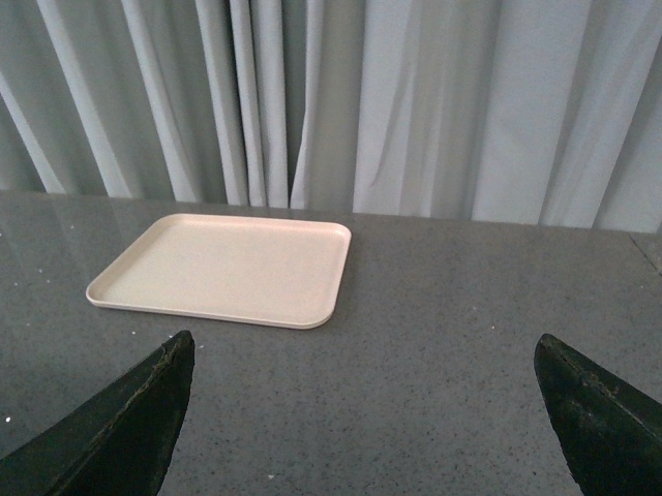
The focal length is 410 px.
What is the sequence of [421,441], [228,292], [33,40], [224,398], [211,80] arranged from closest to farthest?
[421,441] → [224,398] → [228,292] → [211,80] → [33,40]

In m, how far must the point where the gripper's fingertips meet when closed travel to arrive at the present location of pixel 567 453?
0.049

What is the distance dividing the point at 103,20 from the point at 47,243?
347 millimetres

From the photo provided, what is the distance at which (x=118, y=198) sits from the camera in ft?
2.455

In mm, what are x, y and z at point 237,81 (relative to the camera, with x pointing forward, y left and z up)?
(612, 140, 257)

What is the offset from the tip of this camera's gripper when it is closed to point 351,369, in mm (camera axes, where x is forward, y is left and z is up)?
(305, -12, -92)

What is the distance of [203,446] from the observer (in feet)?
1.111

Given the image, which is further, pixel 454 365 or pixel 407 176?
pixel 407 176

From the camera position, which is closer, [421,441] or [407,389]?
[421,441]

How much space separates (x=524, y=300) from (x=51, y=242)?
673 mm

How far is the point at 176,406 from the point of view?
3.49 inches

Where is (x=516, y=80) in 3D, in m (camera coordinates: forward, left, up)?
(0.522, -0.237, 0.221)

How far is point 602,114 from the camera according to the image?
517 millimetres

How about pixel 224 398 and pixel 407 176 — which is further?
pixel 407 176

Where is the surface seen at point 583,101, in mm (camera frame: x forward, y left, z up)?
(523, -324, 194)

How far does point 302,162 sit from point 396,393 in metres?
0.398

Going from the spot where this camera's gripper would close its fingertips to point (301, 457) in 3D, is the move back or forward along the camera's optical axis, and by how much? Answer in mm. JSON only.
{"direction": "forward", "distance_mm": 229}

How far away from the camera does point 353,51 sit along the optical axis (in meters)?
0.570

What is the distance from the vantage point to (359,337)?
0.442 meters

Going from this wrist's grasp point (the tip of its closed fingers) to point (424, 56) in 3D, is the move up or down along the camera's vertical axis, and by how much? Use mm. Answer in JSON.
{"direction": "up", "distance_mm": 275}

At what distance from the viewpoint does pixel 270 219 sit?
64.3 centimetres

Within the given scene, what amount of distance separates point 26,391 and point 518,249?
608 mm

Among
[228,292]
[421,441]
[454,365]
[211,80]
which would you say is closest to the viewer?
[421,441]

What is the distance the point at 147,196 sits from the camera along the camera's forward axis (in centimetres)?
77.2

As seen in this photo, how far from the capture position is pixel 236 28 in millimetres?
555

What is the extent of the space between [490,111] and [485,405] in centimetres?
39.3

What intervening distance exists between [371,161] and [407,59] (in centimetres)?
15.2
